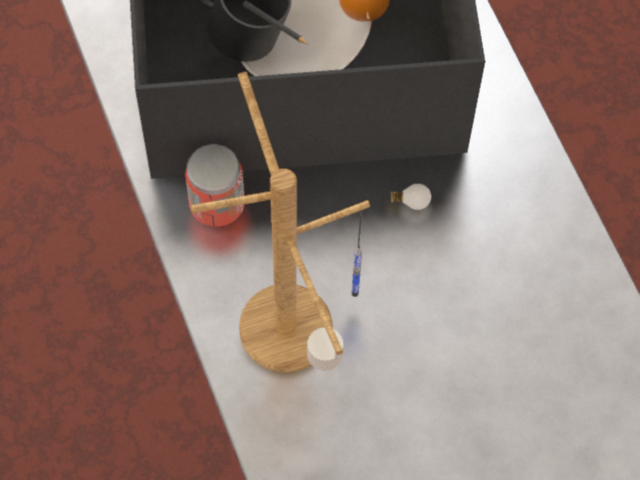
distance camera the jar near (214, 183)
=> 1.93 metres
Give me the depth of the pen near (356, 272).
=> 1.87 metres
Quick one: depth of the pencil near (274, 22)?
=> 1.98 metres
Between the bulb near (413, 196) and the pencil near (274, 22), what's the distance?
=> 0.27 metres
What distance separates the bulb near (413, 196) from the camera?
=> 2.01 metres
